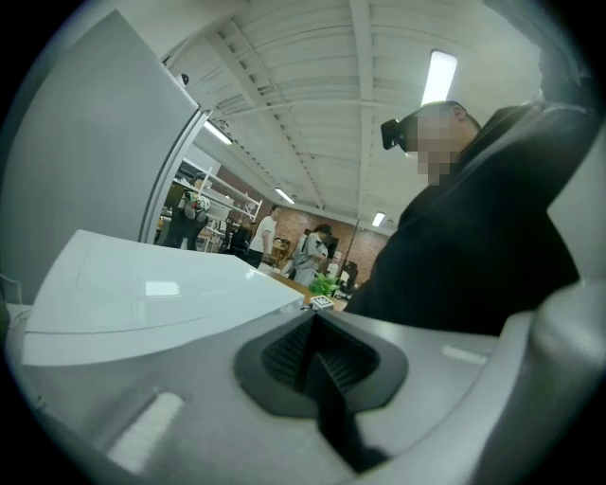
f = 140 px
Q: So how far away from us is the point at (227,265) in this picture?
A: 34 centimetres
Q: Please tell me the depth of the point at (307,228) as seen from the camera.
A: 455 centimetres
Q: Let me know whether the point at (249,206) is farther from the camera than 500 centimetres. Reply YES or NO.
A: NO
